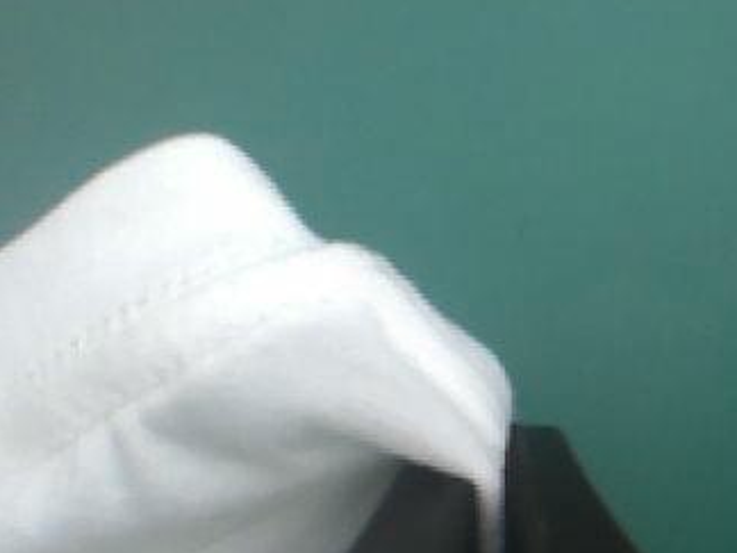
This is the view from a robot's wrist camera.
Q1. Depth estimate for the surface at (426, 164), please. Use cm. Digits only.
A1. 20.3

Q2. How far away does the surface at (697, 442) sit from the point where this was shot? Use cm. Digits only.
A2. 20.8

Q3. Distance of the surface at (597, 301) from the lens? Use cm. Digits only.
A3. 20.6

